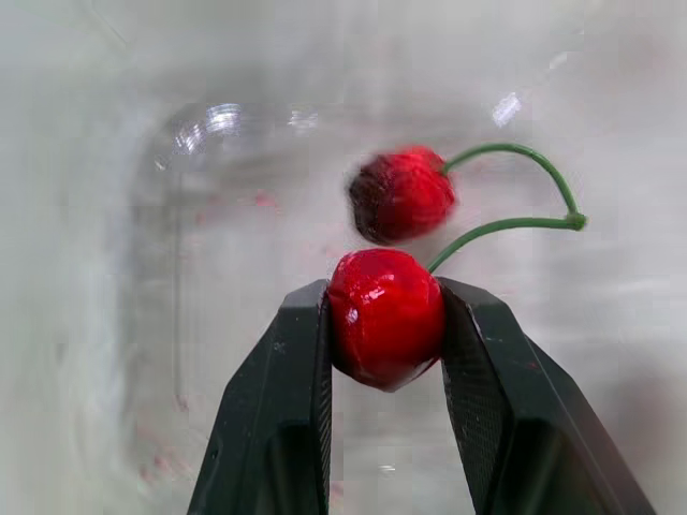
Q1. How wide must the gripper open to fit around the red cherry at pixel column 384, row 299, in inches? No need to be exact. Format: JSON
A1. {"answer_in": 1}

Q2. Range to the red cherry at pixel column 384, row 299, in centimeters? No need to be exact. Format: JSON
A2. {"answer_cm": 8}

